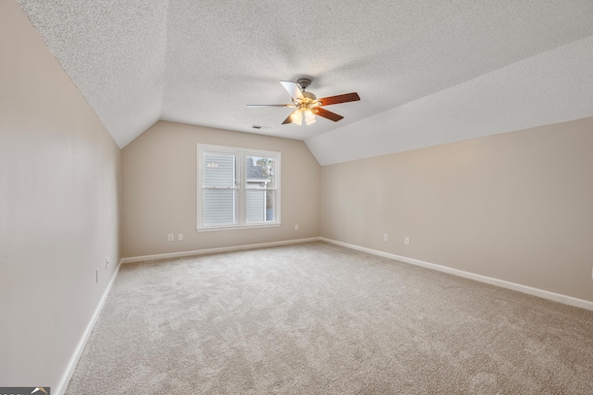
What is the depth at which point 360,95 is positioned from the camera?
130 inches

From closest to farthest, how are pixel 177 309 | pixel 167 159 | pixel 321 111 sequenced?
pixel 177 309 < pixel 321 111 < pixel 167 159

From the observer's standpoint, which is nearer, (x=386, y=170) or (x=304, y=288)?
(x=304, y=288)

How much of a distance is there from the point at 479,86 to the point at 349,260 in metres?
3.09

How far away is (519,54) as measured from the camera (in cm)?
229

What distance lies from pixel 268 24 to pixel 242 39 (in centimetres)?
30

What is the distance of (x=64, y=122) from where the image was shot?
5.38 feet

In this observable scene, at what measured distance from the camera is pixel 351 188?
5.49 meters

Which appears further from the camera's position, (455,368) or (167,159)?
(167,159)

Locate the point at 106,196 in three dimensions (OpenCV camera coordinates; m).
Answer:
(-2.23, -0.01, 2.95)

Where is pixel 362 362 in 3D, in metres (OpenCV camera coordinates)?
(0.46, 1.15, 1.72)

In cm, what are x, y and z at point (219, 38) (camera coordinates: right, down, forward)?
(-64, -133, 211)

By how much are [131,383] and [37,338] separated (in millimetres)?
612

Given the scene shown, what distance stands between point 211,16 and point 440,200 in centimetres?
379

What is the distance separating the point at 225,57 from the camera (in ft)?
7.89

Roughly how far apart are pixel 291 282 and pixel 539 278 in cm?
296

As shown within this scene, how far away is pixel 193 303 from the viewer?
270cm

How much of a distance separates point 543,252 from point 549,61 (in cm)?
206

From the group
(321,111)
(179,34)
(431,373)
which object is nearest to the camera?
(431,373)

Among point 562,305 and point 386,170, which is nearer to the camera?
point 562,305

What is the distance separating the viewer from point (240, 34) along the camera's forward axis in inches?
80.9

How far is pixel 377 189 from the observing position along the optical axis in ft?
16.1

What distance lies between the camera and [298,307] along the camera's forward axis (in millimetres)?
2607
